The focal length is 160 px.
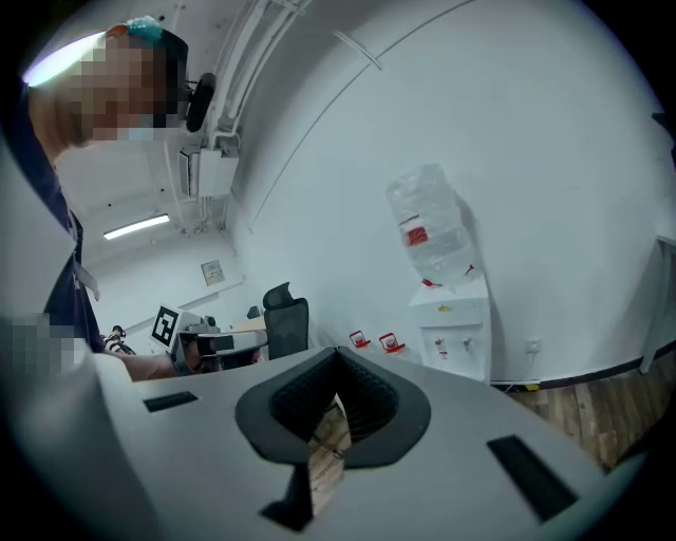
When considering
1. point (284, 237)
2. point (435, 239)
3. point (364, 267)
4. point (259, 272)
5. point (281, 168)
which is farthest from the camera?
point (259, 272)

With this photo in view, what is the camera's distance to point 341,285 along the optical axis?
1.228 m

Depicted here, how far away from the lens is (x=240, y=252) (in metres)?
3.014

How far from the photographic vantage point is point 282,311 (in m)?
1.105

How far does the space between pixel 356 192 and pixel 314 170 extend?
40.6 centimetres

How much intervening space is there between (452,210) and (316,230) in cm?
95.8

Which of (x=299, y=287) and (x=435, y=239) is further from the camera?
(x=299, y=287)

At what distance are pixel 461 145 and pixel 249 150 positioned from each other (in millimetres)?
2175

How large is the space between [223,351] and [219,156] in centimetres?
217.0

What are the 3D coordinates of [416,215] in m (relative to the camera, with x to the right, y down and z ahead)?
(0.264, -0.181, 0.486)

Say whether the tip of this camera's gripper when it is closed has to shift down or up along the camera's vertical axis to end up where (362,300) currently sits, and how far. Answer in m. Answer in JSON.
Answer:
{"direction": "down", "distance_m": 0.171}

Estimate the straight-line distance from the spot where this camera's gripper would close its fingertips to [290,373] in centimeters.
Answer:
4.0

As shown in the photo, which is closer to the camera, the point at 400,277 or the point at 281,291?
the point at 400,277

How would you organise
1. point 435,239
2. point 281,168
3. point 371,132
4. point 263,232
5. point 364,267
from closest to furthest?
1. point 435,239
2. point 371,132
3. point 364,267
4. point 281,168
5. point 263,232

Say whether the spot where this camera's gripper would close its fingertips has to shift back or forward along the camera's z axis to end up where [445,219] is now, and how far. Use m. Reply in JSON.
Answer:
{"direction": "forward", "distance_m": 0.338}

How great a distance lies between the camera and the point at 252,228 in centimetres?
211.7

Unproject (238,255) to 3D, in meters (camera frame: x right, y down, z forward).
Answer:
(-2.216, -0.319, 3.232)

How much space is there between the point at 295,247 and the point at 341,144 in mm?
974

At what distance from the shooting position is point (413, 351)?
3.035 feet

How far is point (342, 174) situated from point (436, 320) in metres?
0.917

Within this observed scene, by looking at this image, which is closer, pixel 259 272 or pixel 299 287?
pixel 299 287

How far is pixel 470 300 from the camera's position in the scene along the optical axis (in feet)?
1.346

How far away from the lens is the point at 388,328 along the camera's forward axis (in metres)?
1.043

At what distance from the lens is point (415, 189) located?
0.456 m

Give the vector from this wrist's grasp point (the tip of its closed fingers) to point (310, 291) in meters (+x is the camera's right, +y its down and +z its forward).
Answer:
(-0.266, 0.162, 1.457)

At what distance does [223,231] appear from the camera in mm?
3257

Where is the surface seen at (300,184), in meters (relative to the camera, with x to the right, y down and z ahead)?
(-0.295, -0.680, 1.173)
